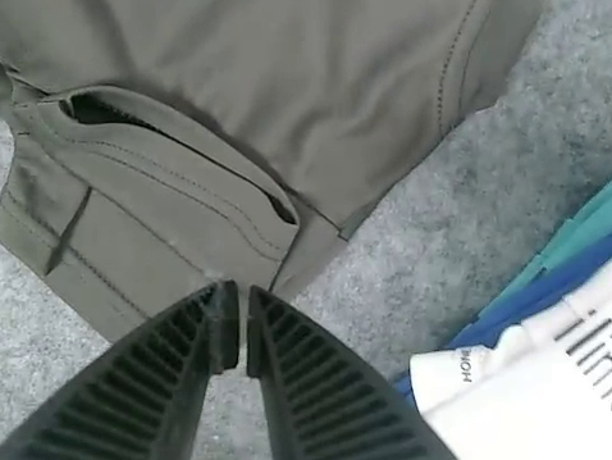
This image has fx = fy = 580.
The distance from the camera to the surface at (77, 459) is 0.08 m.
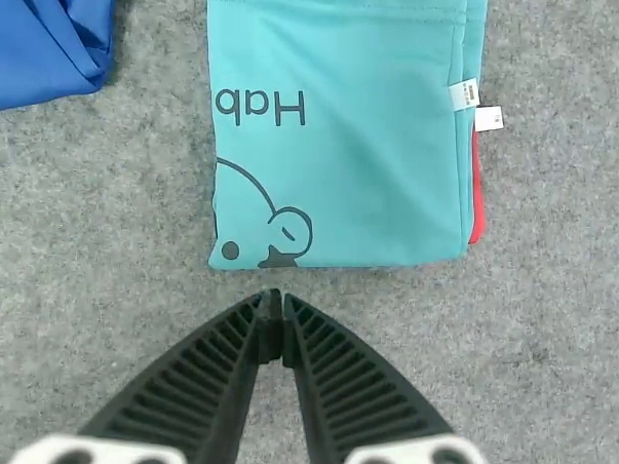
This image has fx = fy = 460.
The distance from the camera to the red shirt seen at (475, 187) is 0.28 m.
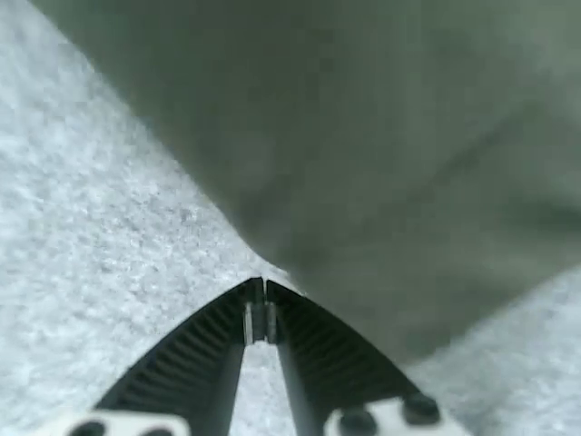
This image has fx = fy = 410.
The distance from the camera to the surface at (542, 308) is 0.17 m.
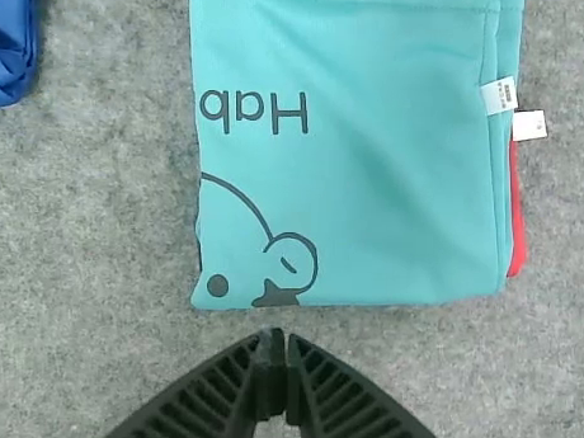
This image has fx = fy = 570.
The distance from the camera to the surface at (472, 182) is 0.25 m.
